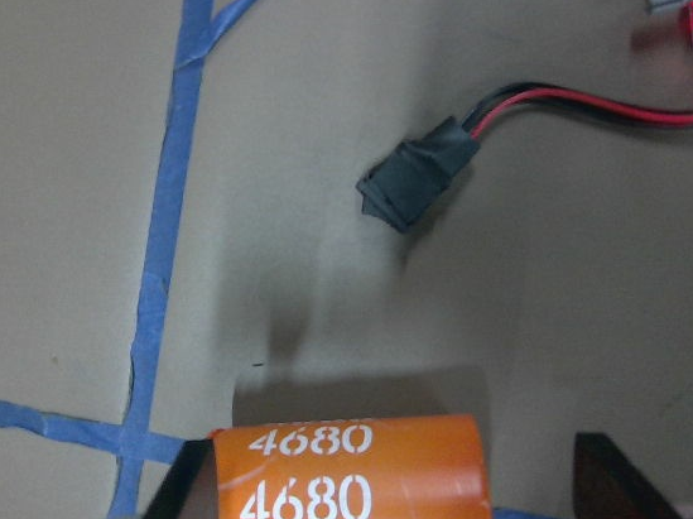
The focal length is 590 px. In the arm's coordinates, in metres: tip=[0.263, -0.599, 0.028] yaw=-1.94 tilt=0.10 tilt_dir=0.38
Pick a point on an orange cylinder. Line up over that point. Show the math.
Orange cylinder: at (360, 476)
Going straight down, the gripper lands at: (389, 449)
Error right in the image ≈ -0.008 m
Error up in the image ≈ -0.005 m
Image right, in the arm's axes = (cos(yaw), sin(yaw)) = (cos(-1.94), sin(-1.94)) = (-0.361, -0.933)
Image up, in the arm's axes = (-sin(yaw), cos(yaw)) = (0.933, -0.361)
Move = error right × image right + error up × image up = -0.008 × (-0.361, -0.933) + (-0.005) × (0.933, -0.361) = (-0.002, 0.009) m
New position = tip + move = (0.263, -0.599) + (-0.002, 0.009) = (0.261, -0.590) m
Distance to move = √((-0.002)² + 0.009²) = 0.009 m
Lined up to begin with (within 0.02 m)? 0.009 < 0.02, so yes
